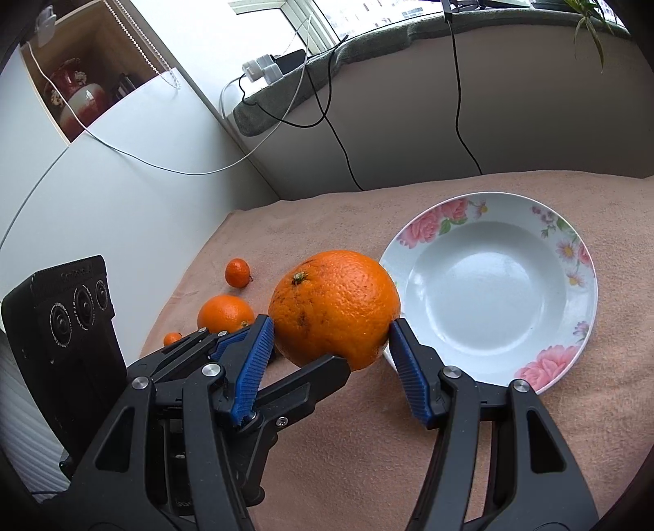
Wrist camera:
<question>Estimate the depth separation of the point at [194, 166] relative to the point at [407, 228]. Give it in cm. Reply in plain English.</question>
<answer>The gap is 25.9 centimetres.</answer>
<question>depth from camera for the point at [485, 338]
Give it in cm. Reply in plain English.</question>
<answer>It's 14.9 centimetres away.</answer>
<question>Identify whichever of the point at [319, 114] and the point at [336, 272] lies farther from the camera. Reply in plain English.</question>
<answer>The point at [319, 114] is further.</answer>
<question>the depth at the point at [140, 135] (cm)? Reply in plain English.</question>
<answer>Around 35.9 centimetres.</answer>
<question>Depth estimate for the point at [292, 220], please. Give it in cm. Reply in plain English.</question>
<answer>38.8 centimetres.</answer>
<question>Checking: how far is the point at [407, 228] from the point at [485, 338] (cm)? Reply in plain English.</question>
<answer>Estimated: 11.7 centimetres.</answer>
